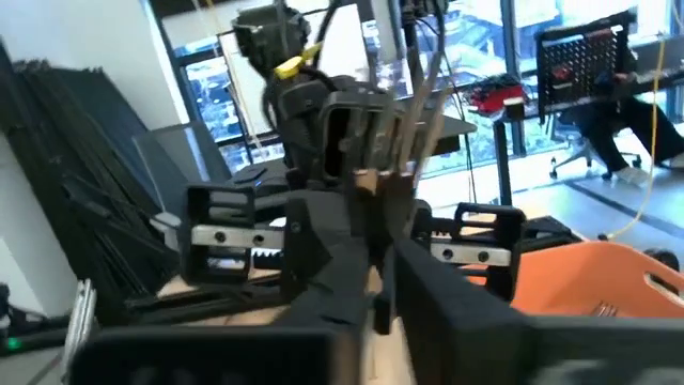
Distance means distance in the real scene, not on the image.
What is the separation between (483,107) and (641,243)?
1194 millimetres

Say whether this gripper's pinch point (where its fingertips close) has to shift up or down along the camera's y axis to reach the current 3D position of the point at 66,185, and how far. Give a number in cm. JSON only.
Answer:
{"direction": "up", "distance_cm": 3.0}

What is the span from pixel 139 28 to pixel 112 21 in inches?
7.52

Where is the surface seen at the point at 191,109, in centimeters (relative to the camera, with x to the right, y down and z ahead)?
(-135.7, -72.6, 299.0)

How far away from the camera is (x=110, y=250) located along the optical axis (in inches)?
21.17

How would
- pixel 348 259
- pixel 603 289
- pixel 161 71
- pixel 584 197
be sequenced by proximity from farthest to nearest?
pixel 161 71, pixel 584 197, pixel 603 289, pixel 348 259

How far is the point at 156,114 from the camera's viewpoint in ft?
9.449

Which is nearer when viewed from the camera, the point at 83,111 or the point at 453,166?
the point at 83,111

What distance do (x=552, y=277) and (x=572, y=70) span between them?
1.945 meters

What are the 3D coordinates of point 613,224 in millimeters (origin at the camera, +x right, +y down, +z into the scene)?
(1642, 190, 2116)

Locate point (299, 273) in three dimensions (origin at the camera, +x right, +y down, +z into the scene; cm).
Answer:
(-2.3, 3.8, 16.6)

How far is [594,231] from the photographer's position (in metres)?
2.086

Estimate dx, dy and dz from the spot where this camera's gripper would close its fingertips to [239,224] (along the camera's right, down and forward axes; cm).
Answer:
(-7.0, -0.2, 8.1)

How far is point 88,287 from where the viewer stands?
0.527m

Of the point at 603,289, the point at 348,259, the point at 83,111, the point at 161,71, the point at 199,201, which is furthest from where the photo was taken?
the point at 161,71

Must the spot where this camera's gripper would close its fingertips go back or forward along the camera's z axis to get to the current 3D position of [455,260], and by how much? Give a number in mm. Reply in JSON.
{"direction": "forward", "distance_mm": 83}

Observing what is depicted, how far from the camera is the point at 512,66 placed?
2.917m

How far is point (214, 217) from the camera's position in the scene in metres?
0.190

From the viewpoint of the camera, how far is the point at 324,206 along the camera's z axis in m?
0.172

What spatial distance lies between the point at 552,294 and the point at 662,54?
2367 mm

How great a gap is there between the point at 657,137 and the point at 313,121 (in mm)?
3356

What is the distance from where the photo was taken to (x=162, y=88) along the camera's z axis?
2830 millimetres

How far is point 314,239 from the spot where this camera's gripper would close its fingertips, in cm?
5.4

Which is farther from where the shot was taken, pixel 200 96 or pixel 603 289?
pixel 200 96

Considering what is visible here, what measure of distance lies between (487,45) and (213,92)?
2366 millimetres

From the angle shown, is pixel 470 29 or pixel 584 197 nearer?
pixel 584 197

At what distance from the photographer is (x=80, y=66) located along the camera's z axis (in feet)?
8.874
